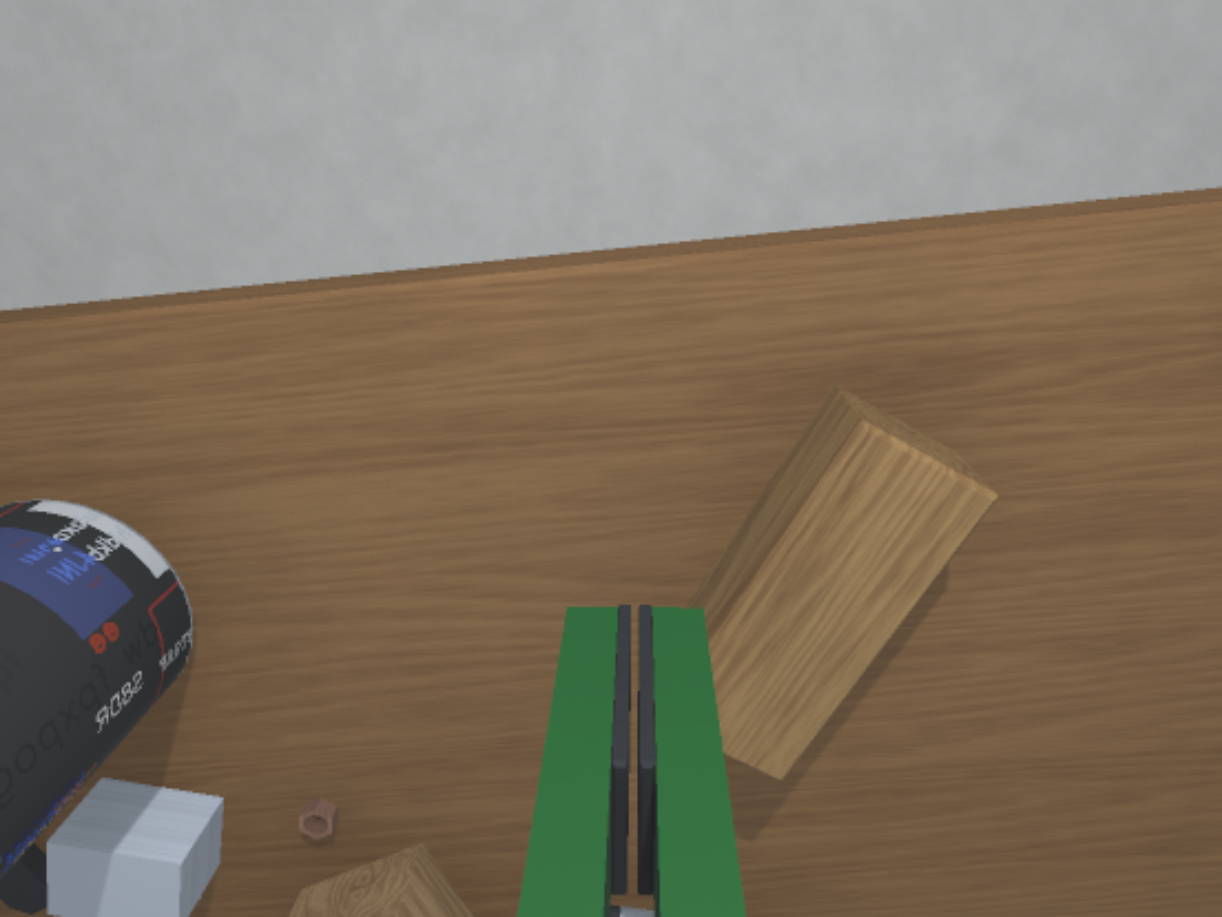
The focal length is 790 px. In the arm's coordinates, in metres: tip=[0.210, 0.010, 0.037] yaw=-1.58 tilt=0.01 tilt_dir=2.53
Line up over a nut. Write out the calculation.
Nut: at (319, 825)
Where the gripper would land: (640, 415)
Error right in the image ≈ -0.094 m
Error up in the image ≈ -0.132 m
Image right, in the arm's axes = (cos(yaw), sin(yaw)) = (cos(-1.58), sin(-1.58)) = (-0.009, -1.000)
Image up, in the arm's axes = (-sin(yaw), cos(yaw)) = (1.000, -0.009)
Move = error right * image right + error up * image up = -0.094 * (-0.009, -1.000) + (-0.132) * (1.000, -0.009) = (-0.131, 0.095) m
New position = tip + move = (0.210, 0.010) + (-0.131, 0.095) = (0.079, 0.105) m
Distance to move = sqrt((-0.131)^2 + 0.095^2) = 0.162 m
Lined up before the move (within 0.02 m)? 0.162 >= 0.02, so no
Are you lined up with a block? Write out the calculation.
Block: at (829, 572)
Where the gripper would land: (640, 415)
Error right in the image ≈ 0.043 m
Error up in the image ≈ -0.028 m
Image right, in the arm's axes = (cos(yaw), sin(yaw)) = (cos(-1.58), sin(-1.58)) = (-0.009, -1.000)
Image up, in the arm's axes = (-sin(yaw), cos(yaw)) = (1.000, -0.009)
Move = error right * image right + error up * image up = 0.043 * (-0.009, -1.000) + (-0.028) * (1.000, -0.009) = (-0.028, -0.043) m
New position = tip + move = (0.210, 0.010) + (-0.028, -0.043) = (0.182, -0.033) m
Distance to move = sqrt((-0.028)^2 + (-0.043)^2) = 0.051 m
Lined up (within 0.02 m)? 0.051 >= 0.02, so no
